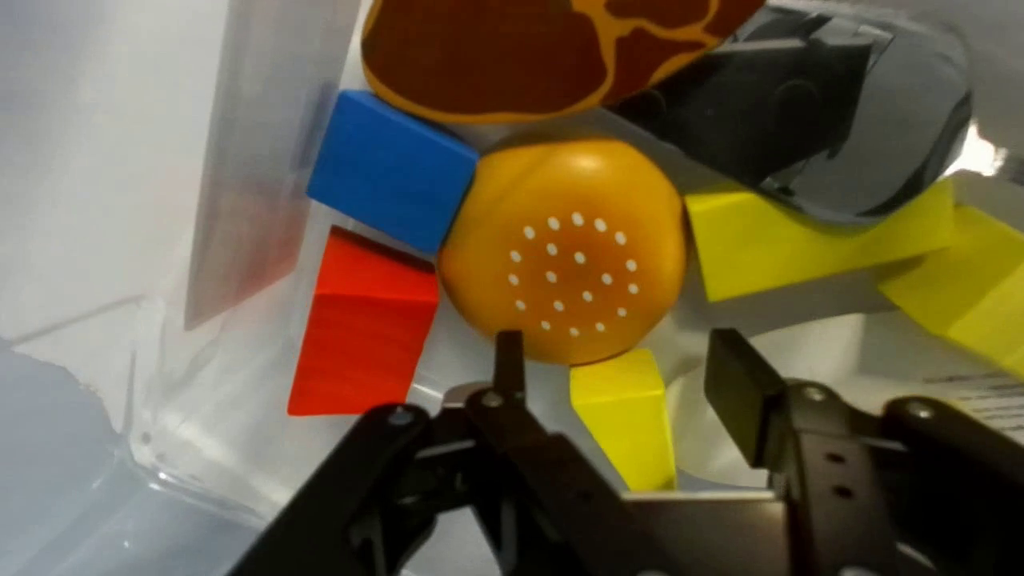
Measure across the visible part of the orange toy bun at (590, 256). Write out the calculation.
Actual size ≈ 6.3 cm
Edge pixels: (465, 200), (678, 295)
Size in the image = √((678 - 465)² + (295 - 200)²) = 233 px
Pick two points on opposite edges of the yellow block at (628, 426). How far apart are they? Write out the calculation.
Actual size ≈ 2.2 cm
Edge pixels: (593, 436), (668, 415)
Size in the image = √((668 - 593)² + (436 - 415)²) = 78 px
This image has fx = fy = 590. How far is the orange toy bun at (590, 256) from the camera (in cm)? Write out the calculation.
Depth = focal length · actual size / size in the image = 590 · 6.3 / 233 = 16.0 cm
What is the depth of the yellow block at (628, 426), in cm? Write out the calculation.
Depth = focal length · actual size / size in the image = 590 · 2.2 / 78 = 16.6 cm
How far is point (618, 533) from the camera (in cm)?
7.7
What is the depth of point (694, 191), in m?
0.152
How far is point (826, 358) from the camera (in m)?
0.180
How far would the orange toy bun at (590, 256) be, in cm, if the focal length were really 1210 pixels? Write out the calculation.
Depth = focal length · actual size / size in the image = 1210 · 6.3 / 233 = 32.7 cm
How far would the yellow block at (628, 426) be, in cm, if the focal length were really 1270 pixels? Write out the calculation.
Depth = focal length · actual size / size in the image = 1270 · 2.2 / 78 = 35.8 cm
